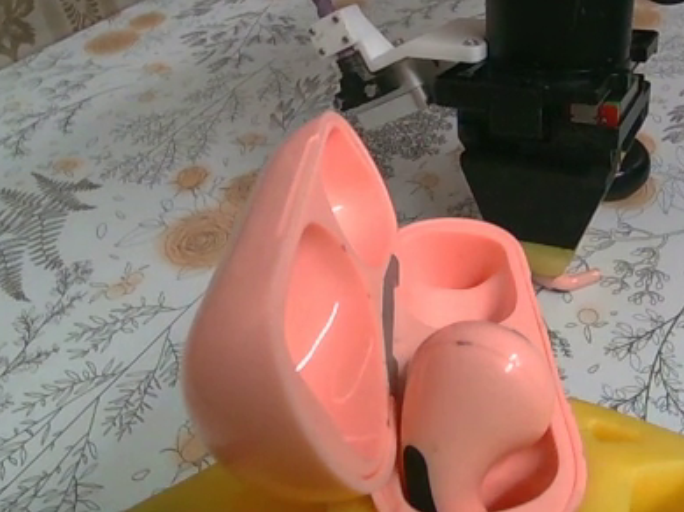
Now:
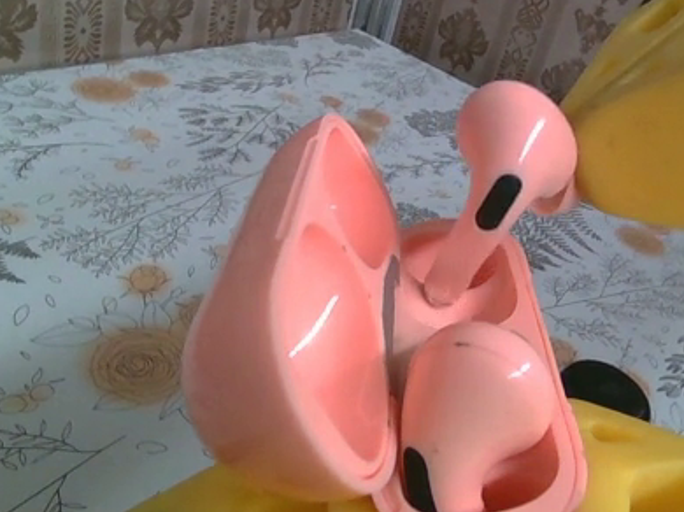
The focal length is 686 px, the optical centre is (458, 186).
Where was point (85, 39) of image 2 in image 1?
[82, 5]
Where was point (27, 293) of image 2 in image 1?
[101, 214]
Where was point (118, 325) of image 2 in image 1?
[178, 217]
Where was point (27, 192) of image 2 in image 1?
[75, 141]
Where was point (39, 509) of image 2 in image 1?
[158, 352]
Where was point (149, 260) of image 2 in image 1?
[189, 163]
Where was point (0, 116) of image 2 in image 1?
[35, 90]
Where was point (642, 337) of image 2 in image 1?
hidden
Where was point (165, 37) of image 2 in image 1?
out of view
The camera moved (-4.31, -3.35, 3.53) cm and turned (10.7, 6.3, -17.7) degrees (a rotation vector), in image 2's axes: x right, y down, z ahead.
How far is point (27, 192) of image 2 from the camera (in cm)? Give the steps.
In image 1: (75, 141)
Lens distortion: small
Without the rotation = (75, 141) rotated by (-10.7, -6.3, 17.7) degrees = (-10, 135)
Shift in y = 135 - 192 = -57 px
Pixels from centre = 135 - 186 = -51 px
Depth = (focal length * move down - pixels from centre * move ahead) / shift = (686 * (-3.35) - (-51) * 3.53) / (-57) = (-2298.1 - (-180.03)) / (-57) = -2118.07 / (-57) = 37.2 cm
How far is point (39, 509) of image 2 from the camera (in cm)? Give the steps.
In image 1: (158, 352)
Lens distortion: small
Without the rotation = (158, 352) rotated by (-10.7, -6.3, 17.7) degrees = (-18, 382)
Shift in y = 382 - 509 = -127 px
Pixels from centre = 382 - 186 = 196 px
Depth = (focal length * move down - pixels from centre * move ahead) / shift = (686 * (-3.35) - 196 * 3.53) / (-127) = (-2298.1 - 691.88) / (-127) = -2989.98 / (-127) = 23.5 cm
